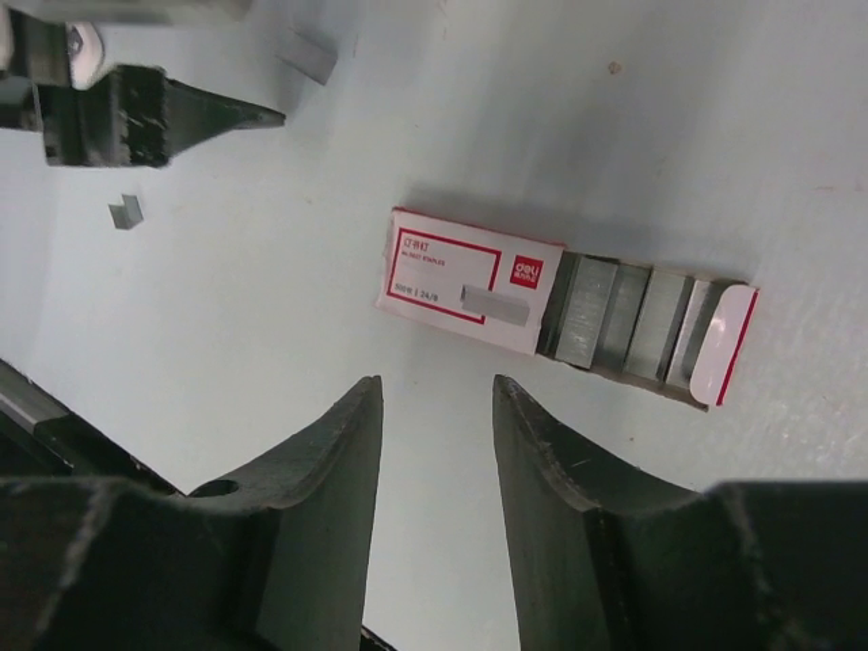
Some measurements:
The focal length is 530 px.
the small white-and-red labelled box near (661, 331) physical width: 3.5 centimeters
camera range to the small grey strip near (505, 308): 18.1 centimeters
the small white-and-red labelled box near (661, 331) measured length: 12.1 centimeters
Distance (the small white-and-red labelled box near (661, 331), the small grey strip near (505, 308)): 5.0 centimeters
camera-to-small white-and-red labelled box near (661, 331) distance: 16.5 centimeters
